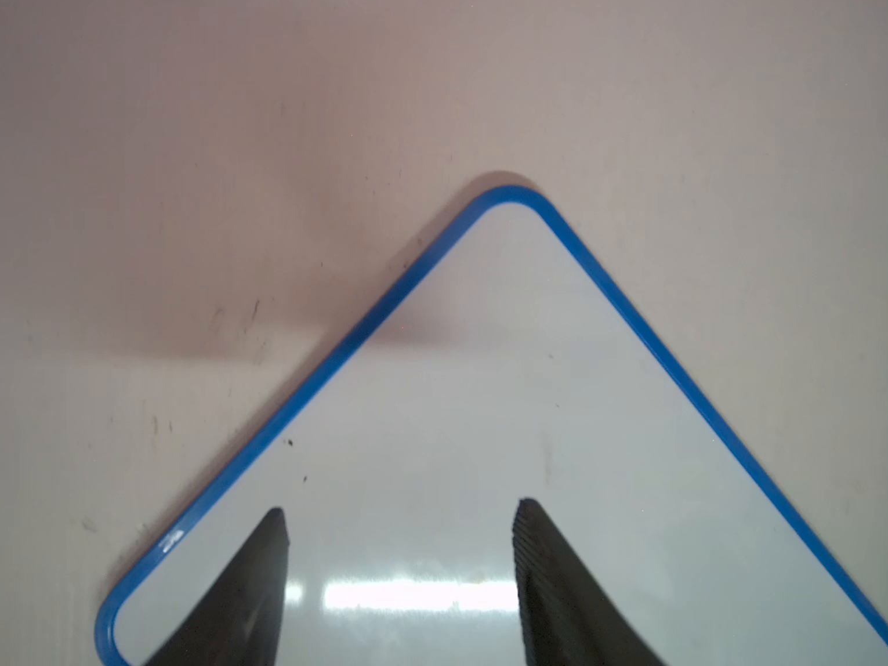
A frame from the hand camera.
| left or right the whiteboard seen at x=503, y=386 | Right. |
